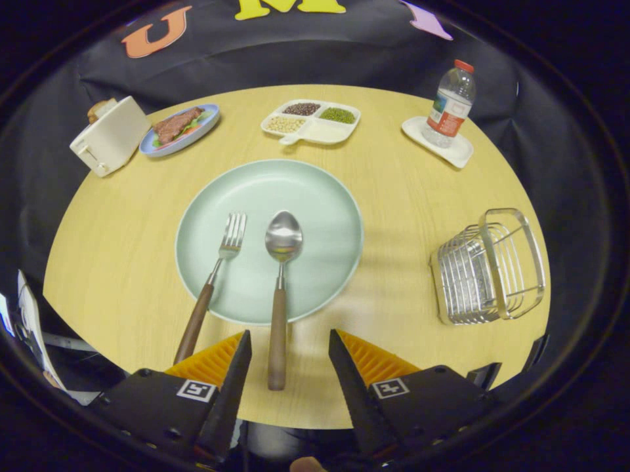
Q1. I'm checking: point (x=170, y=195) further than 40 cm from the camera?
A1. nope

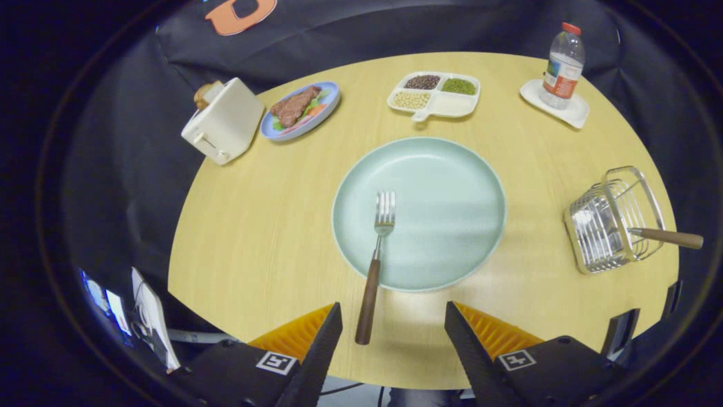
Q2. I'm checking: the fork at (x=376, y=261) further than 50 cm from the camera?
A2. nope

